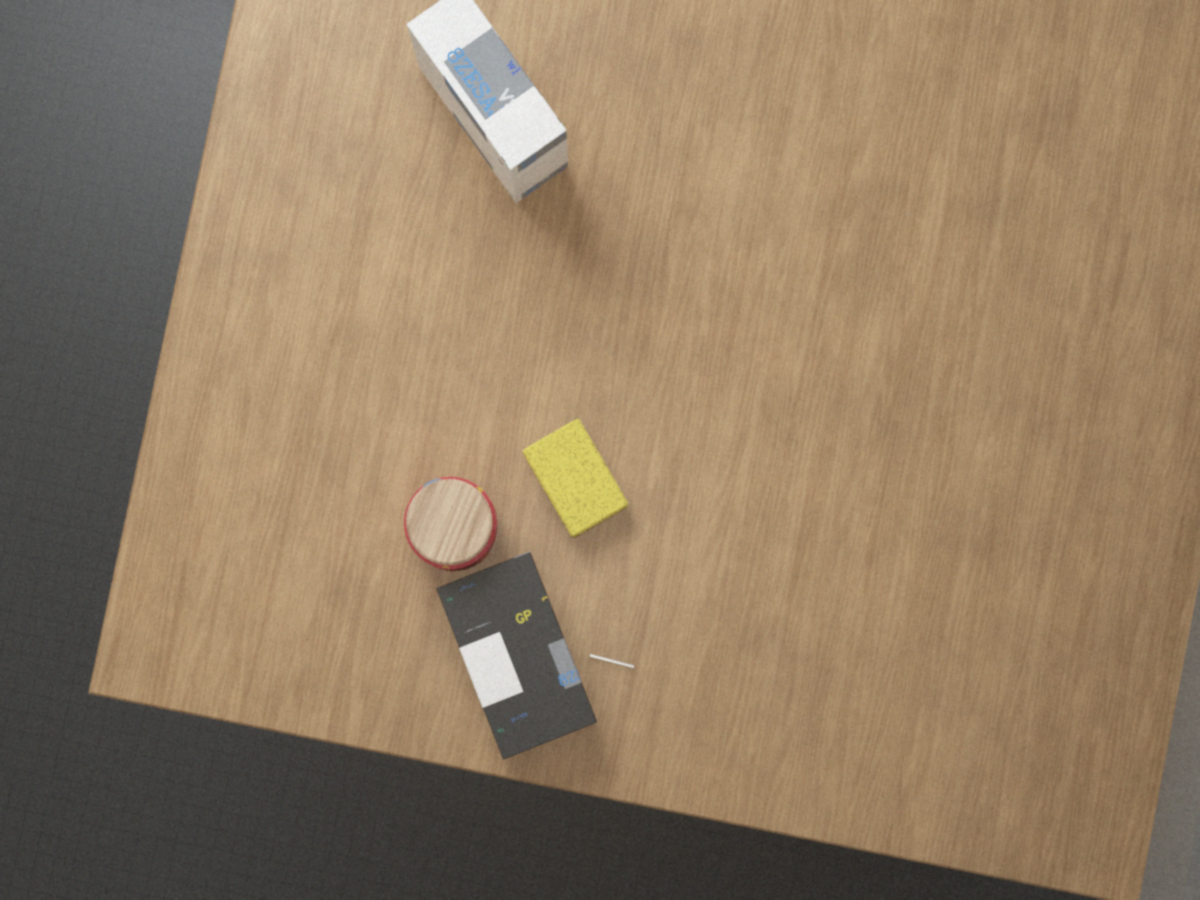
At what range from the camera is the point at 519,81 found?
8.800 feet

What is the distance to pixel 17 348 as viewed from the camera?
372.9cm

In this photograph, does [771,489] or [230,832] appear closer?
[771,489]

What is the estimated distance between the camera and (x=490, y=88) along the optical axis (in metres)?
2.682

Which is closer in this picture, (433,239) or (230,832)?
(433,239)

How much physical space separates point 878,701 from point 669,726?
0.637 ft

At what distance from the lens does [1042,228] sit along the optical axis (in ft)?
9.434

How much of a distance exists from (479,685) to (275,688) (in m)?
0.201

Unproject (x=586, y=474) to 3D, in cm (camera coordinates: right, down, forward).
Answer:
(-1.2, 2.2, 282.7)

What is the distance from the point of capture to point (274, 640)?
112.10 inches

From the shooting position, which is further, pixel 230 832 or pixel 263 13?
pixel 230 832

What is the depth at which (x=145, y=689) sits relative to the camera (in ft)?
9.331

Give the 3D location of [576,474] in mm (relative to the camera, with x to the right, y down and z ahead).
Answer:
(-22, 22, 2827)

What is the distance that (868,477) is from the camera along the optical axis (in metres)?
2.859

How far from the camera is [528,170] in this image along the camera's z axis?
2.745 metres

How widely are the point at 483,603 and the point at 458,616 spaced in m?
0.025

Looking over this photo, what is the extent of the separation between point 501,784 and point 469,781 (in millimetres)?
39

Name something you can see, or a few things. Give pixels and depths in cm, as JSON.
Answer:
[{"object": "jar", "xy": [451, 524], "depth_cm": 275.8}, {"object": "sponge", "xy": [575, 478], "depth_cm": 282.7}]
